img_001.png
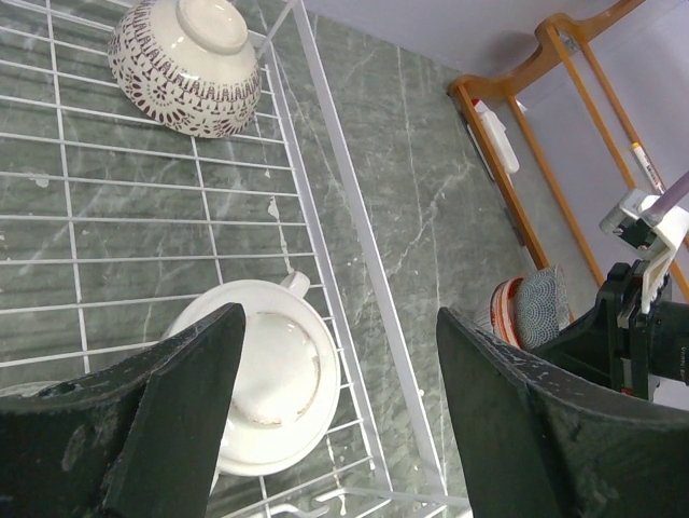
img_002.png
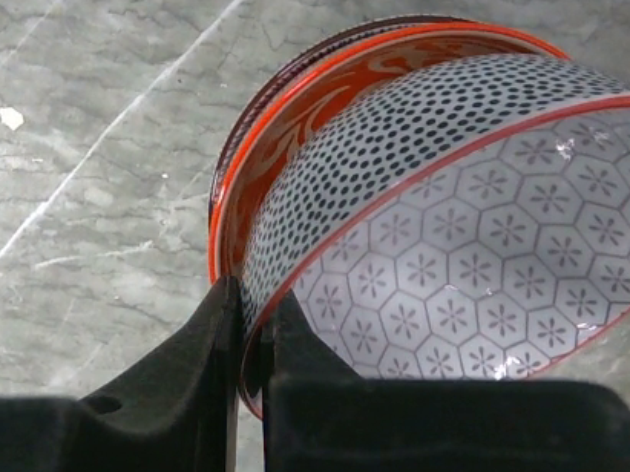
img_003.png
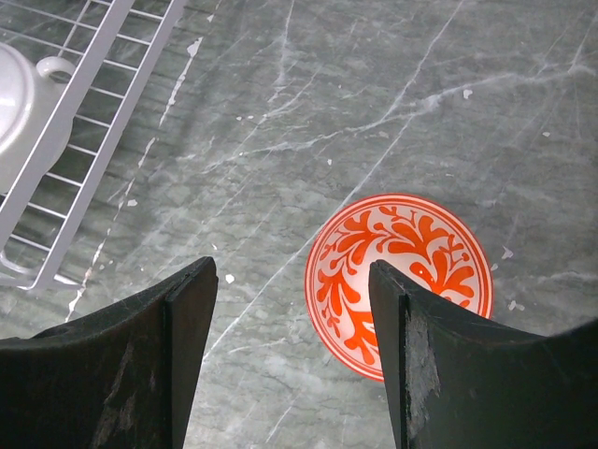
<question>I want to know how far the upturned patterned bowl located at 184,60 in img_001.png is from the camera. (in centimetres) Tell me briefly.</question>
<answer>Around 27.9cm.</answer>
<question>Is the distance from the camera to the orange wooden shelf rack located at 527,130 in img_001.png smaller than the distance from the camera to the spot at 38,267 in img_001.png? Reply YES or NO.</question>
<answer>NO</answer>
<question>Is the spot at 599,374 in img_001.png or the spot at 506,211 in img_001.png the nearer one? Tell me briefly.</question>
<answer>The spot at 599,374 in img_001.png is closer.</answer>
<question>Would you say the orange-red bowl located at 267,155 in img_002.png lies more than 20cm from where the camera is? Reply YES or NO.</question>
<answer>NO</answer>
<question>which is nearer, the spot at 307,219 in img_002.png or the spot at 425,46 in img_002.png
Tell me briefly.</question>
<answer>the spot at 307,219 in img_002.png</answer>
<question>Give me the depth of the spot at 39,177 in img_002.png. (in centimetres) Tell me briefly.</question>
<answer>That's 20.9cm.</answer>
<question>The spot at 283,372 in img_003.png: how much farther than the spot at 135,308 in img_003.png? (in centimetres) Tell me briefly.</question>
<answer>19.3cm.</answer>
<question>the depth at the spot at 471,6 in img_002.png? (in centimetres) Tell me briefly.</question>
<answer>Looks like 20.9cm.</answer>
